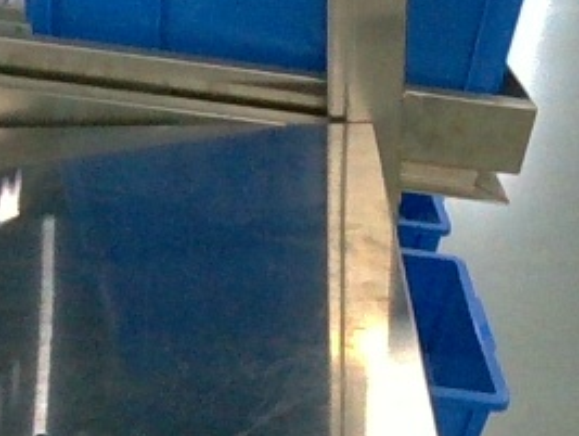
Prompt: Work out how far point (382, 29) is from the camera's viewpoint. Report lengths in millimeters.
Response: approx. 713 mm

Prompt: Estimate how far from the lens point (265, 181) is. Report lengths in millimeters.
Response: approx. 660 mm

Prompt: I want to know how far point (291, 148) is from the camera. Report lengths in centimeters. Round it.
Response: approx. 71 cm

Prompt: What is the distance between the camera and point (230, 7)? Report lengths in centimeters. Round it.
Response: approx. 81 cm

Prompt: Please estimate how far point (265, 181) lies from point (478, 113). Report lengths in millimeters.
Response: approx. 251 mm

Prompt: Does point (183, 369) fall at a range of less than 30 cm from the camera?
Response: no

